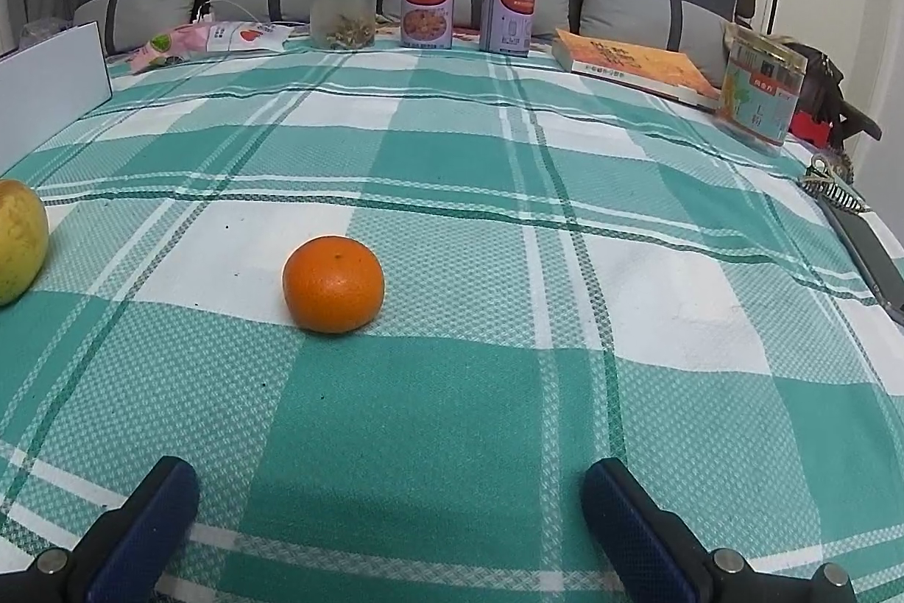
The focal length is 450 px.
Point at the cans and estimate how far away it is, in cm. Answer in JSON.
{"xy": [430, 4], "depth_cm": 42.2}
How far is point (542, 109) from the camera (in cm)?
31.3
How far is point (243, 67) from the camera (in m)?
0.425
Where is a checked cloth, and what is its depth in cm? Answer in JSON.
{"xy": [528, 402], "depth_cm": 12.7}
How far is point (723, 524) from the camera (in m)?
0.095
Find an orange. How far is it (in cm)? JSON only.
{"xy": [334, 284], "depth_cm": 13.3}
